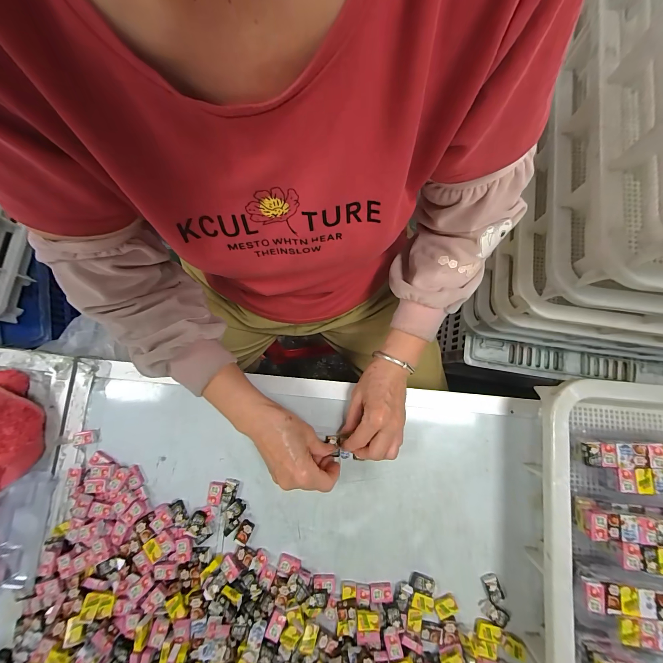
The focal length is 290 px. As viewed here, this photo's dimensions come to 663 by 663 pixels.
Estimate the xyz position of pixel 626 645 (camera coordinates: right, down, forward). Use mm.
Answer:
(294, 313, 284)

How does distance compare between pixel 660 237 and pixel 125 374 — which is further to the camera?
pixel 125 374

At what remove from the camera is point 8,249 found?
0.601m

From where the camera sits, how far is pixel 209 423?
0.399m

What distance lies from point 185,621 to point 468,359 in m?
0.620

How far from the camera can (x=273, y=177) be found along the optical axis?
204 mm

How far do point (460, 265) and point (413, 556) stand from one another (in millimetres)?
362

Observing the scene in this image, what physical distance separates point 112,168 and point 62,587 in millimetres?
480

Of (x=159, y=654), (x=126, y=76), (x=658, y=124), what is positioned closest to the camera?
(x=126, y=76)

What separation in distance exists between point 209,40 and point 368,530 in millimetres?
469

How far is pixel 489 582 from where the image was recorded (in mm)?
351

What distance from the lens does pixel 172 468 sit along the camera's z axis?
1.262 feet

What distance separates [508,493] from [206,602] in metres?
0.399

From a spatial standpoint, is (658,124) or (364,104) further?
(658,124)

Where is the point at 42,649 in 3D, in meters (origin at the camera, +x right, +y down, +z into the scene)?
(-0.332, 0.366, 0.328)

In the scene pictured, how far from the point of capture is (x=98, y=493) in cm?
36.8

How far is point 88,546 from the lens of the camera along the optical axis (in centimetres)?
35.7

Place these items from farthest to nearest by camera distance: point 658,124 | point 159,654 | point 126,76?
point 159,654 > point 658,124 > point 126,76

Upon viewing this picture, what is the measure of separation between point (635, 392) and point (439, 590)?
326mm

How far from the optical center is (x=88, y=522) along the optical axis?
1.187ft

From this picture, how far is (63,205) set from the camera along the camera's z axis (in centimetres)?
20.4

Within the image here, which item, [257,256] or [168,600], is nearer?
[257,256]

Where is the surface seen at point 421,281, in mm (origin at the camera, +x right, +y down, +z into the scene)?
(104, -58, 330)
